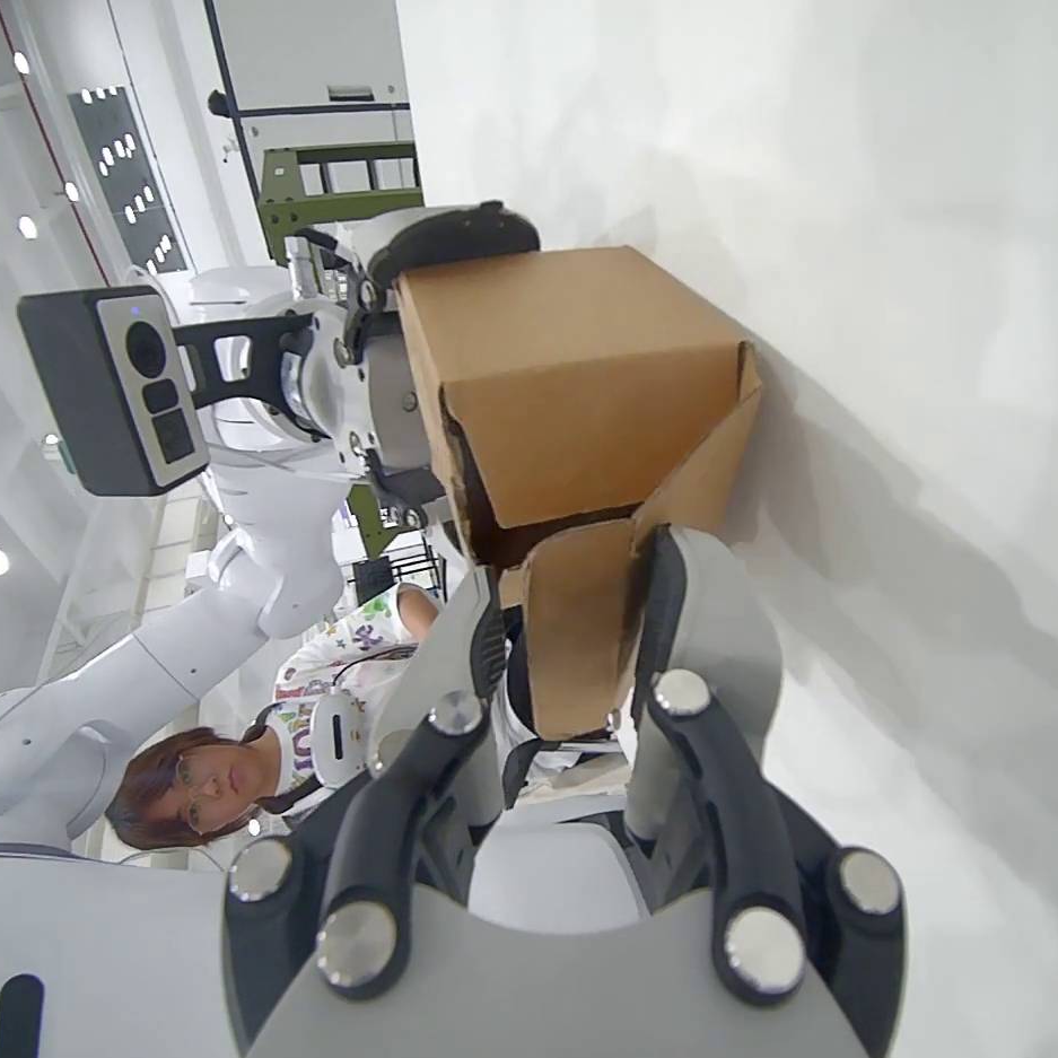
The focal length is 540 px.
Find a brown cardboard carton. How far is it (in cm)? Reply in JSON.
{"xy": [586, 399], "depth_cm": 12.8}
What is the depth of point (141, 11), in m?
3.552
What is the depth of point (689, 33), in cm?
12.6
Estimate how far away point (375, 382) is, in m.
0.216
